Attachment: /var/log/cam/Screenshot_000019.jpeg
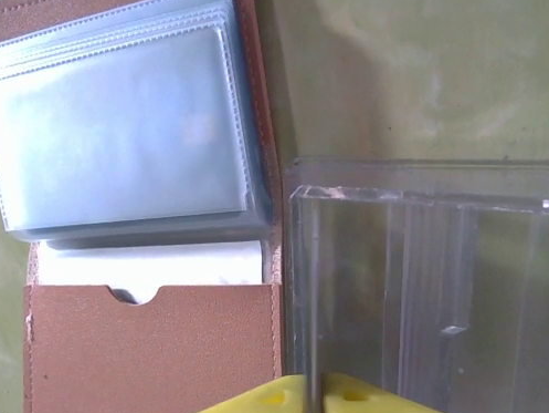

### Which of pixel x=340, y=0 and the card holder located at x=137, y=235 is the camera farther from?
When pixel x=340, y=0 and the card holder located at x=137, y=235 are compared by camera distance, the farther is the card holder located at x=137, y=235.

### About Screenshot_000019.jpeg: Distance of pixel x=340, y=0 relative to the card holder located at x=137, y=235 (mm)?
The estimated distance from pixel x=340, y=0 to the card holder located at x=137, y=235 is 95 mm.

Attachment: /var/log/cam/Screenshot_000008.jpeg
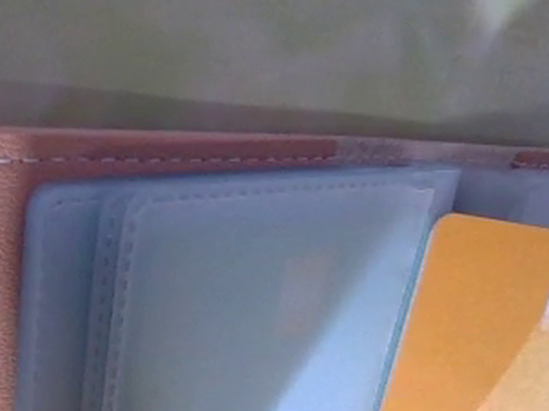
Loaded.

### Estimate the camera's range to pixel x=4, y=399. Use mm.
In this image, the depth of pixel x=4, y=399 is roughly 73 mm.

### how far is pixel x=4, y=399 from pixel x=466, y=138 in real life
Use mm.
The direct distance between pixel x=466, y=138 and pixel x=4, y=399 works out to 88 mm.

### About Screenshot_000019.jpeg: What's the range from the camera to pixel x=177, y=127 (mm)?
The scene depth at pixel x=177, y=127 is 128 mm.

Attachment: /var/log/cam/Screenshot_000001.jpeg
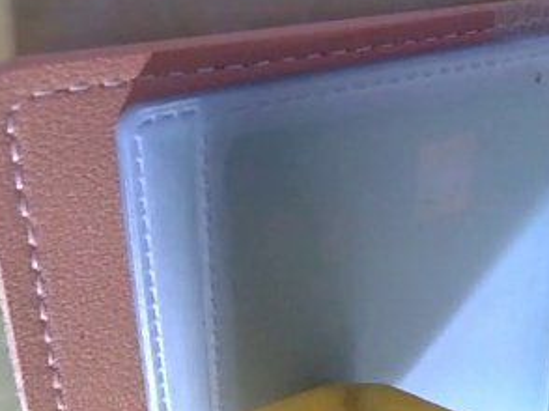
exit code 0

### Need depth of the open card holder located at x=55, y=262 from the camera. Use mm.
The z-distance from the camera to the open card holder located at x=55, y=262 is 78 mm.

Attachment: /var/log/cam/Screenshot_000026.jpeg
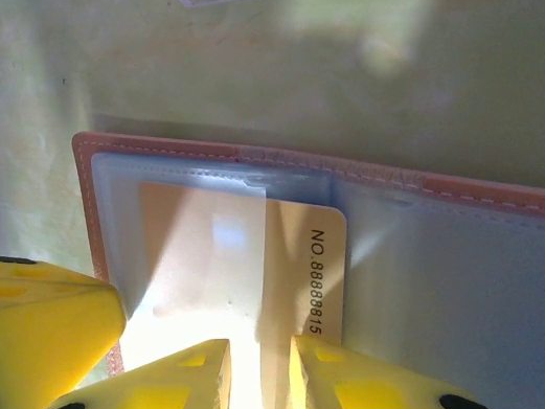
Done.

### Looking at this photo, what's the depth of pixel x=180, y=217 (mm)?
Pixel x=180, y=217 sits 105 mm from the camera.

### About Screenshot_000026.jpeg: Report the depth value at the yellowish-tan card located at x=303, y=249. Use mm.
The distance between the lens and the yellowish-tan card located at x=303, y=249 is 89 mm.

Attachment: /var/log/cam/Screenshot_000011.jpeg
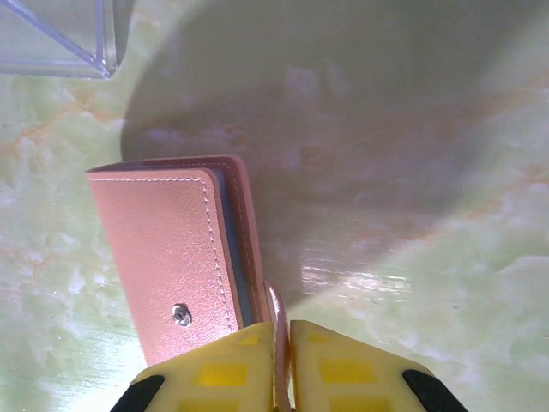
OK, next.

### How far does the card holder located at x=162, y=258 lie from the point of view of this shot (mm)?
The distance from the camera to the card holder located at x=162, y=258 is 125 mm.

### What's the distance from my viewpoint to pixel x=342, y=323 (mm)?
In this image, the depth of pixel x=342, y=323 is roughly 149 mm.

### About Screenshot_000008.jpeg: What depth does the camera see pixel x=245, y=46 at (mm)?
The scene depth at pixel x=245, y=46 is 90 mm.

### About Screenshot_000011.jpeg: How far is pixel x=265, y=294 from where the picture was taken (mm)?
From the lens, pixel x=265, y=294 is about 136 mm away.

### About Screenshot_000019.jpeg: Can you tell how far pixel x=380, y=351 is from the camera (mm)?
The depth of pixel x=380, y=351 is 132 mm.

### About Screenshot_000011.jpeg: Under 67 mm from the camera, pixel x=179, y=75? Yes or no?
no

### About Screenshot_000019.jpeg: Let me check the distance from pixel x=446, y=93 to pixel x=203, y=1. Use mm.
Between pixel x=446, y=93 and pixel x=203, y=1, the distance is 72 mm.

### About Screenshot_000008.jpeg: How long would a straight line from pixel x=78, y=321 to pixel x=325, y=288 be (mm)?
From pixel x=78, y=321 to pixel x=325, y=288 it is 38 mm.

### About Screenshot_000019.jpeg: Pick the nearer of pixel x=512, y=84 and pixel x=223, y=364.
In the depth comparison of pixel x=512, y=84 and pixel x=223, y=364, the closer one is pixel x=512, y=84.

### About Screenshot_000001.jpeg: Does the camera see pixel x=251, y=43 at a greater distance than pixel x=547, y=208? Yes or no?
no

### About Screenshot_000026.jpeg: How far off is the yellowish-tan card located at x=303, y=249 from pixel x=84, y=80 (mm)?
A straight line from pixel x=84, y=80 to the yellowish-tan card located at x=303, y=249 would be 85 mm long.

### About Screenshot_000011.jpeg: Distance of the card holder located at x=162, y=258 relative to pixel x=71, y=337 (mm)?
The segment joining pixel x=71, y=337 and the card holder located at x=162, y=258 has a length of 103 mm.

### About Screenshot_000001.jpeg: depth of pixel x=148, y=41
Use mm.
Pixel x=148, y=41 appears at a camera distance of 74 mm.

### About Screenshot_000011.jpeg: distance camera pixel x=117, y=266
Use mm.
The distance between the lens and pixel x=117, y=266 is 141 mm.

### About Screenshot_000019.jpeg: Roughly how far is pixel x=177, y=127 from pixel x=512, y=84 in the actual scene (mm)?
The direct distance between pixel x=177, y=127 and pixel x=512, y=84 works out to 92 mm.

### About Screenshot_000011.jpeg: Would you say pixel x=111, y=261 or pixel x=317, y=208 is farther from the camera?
Of pixel x=111, y=261 and pixel x=317, y=208, the one farther from the camera is pixel x=111, y=261.

